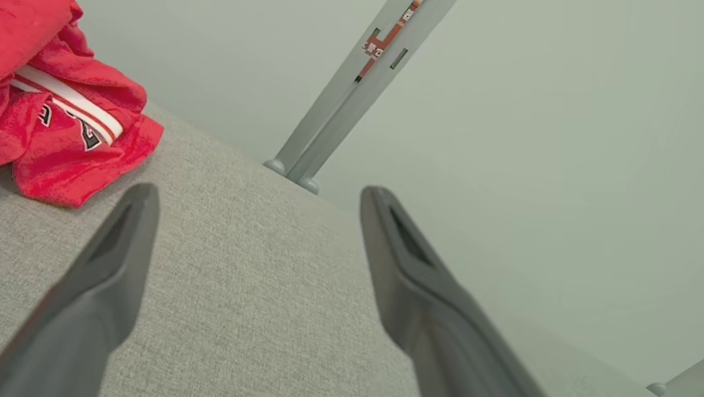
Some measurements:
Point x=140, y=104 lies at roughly 32.5 cm from the camera.
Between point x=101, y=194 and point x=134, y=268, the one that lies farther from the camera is point x=101, y=194.
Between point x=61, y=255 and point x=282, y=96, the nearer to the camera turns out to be point x=61, y=255.
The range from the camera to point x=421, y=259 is 9.3 cm.
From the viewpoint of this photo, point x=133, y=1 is 63.8 cm away.
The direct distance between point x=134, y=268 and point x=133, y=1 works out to 68.6 cm.
